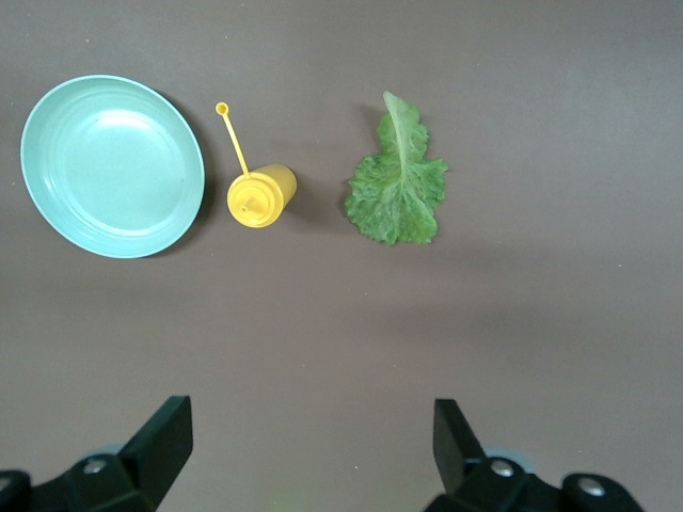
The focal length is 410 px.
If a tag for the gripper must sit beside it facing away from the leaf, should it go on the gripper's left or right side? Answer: Left.
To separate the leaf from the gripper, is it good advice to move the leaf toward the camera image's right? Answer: Yes.
